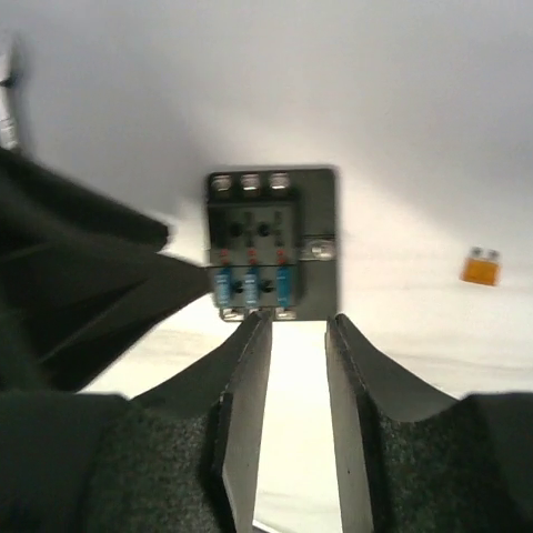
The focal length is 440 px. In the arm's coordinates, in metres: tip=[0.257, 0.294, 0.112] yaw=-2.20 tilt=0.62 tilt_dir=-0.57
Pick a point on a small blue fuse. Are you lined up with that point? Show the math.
Small blue fuse: pixel (282, 274)
Spot straight below the gripper: (305, 258)
Error right in the image ≈ -0.011 m
Error up in the image ≈ -0.004 m
Image right, in the arm's axes = (cos(yaw), sin(yaw)) = (cos(-2.20), sin(-2.20)) = (-0.589, -0.808)
Image up, in the arm's axes = (-sin(yaw), cos(yaw)) = (0.808, -0.589)
Move = error right * image right + error up * image up = -0.011 * (-0.589, -0.808) + (-0.004) * (0.808, -0.589) = (0.003, 0.011) m
Target = tip + move = (0.257, 0.294) + (0.003, 0.011) = (0.260, 0.305) m
Length of the move = sqrt(0.003^2 + 0.011^2) = 0.011 m
Lined up (within 0.02 m)? 0.011 < 0.02, so yes
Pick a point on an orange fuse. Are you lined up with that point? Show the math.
Orange fuse: pixel (482, 267)
Spot straight below the gripper: (305, 258)
Error right in the image ≈ 0.099 m
Error up in the image ≈ -0.007 m
Image right, in the arm's axes = (cos(yaw), sin(yaw)) = (cos(-2.20), sin(-2.20)) = (-0.589, -0.808)
Image up, in the arm's axes = (-sin(yaw), cos(yaw)) = (0.808, -0.589)
Move = error right * image right + error up * image up = 0.099 * (-0.589, -0.808) + (-0.007) * (0.808, -0.589) = (-0.064, -0.076) m
Target = tip + move = (0.257, 0.294) + (-0.064, -0.076) = (0.193, 0.218) m
Length of the move = sqrt((-0.064)^2 + (-0.076)^2) = 0.099 m
Lined up (within 0.02 m)? 0.099 >= 0.02, so no
